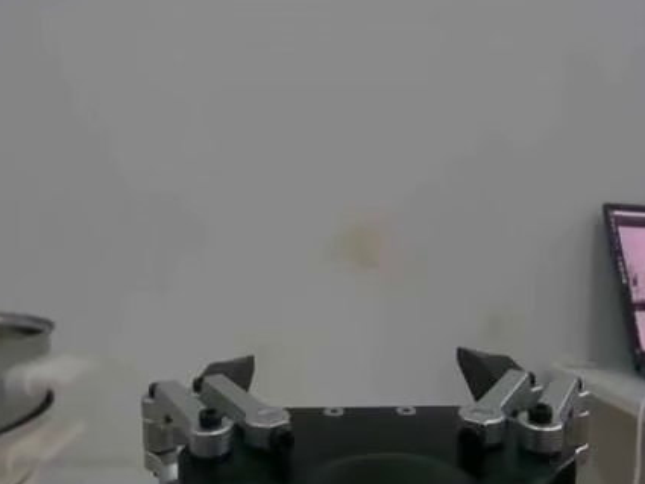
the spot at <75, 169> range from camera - 71.2 centimeters.
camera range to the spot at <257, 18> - 72.1 centimeters.
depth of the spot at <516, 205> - 74.9 centimeters.
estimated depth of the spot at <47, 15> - 70.4 centimeters.
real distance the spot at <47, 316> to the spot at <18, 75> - 34.0 centimeters.
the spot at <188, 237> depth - 71.7 centimeters.
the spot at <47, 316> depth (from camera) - 70.4 centimeters.
